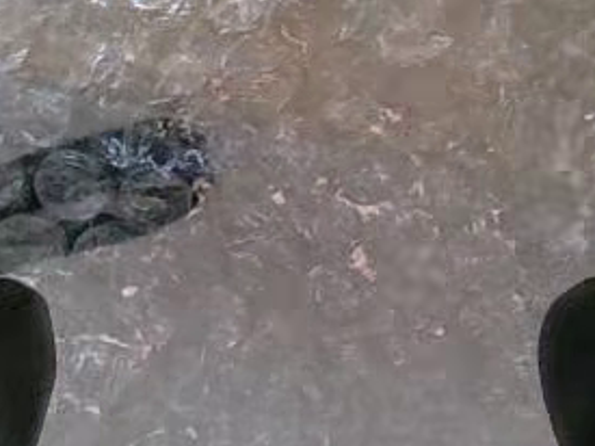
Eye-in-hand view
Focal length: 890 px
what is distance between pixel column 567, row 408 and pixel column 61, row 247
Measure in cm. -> 7.8 cm.
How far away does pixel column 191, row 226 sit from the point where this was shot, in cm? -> 13.4 cm.
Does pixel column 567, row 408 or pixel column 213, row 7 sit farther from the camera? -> Pixel column 213, row 7.
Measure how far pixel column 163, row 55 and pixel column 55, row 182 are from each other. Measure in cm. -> 2.6 cm.
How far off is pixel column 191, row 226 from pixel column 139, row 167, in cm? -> 1.2 cm.
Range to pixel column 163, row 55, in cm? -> 12.1 cm.
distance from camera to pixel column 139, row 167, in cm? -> 12.9 cm.
